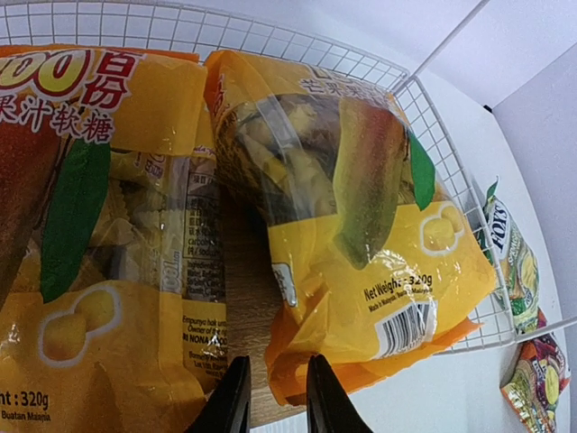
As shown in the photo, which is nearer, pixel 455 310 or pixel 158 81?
pixel 158 81

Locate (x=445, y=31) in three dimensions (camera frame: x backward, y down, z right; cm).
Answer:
(-41.0, -30.8, 28.4)

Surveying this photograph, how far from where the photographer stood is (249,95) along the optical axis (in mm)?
111

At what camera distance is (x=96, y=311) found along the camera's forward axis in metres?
0.073

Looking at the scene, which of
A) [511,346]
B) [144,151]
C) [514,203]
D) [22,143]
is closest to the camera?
[22,143]

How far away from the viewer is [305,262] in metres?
0.094

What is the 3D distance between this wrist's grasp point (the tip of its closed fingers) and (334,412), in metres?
0.035

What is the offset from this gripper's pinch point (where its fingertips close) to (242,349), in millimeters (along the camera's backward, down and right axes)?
(-45, 14, -18)

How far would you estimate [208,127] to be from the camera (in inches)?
4.38

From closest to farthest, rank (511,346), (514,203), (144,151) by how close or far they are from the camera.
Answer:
(144,151) → (511,346) → (514,203)

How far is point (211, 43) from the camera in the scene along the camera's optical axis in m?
0.241

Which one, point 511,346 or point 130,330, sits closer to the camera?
point 130,330

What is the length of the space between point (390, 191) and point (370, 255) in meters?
0.032

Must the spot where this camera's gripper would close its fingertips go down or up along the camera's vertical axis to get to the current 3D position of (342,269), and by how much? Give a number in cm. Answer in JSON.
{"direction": "up", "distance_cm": 3.3}

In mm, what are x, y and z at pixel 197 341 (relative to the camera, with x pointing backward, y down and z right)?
(-85, 39, -25)

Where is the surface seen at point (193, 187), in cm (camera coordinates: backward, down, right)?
(-10.3, -0.8, -3.0)

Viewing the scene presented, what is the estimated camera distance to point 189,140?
0.106 metres

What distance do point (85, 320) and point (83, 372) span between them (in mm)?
15

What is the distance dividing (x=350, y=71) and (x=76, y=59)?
292 mm

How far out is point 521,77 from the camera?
1.583 ft

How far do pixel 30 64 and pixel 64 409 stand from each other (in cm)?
11.4

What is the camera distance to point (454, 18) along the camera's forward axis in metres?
0.384

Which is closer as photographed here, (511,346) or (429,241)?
(429,241)

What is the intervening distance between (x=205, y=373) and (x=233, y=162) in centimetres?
7.1

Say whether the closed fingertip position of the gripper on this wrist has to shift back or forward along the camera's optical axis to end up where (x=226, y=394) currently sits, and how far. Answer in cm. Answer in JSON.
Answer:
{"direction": "back", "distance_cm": 2.4}

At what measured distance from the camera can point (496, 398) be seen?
0.707 ft

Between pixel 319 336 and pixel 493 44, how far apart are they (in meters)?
0.620
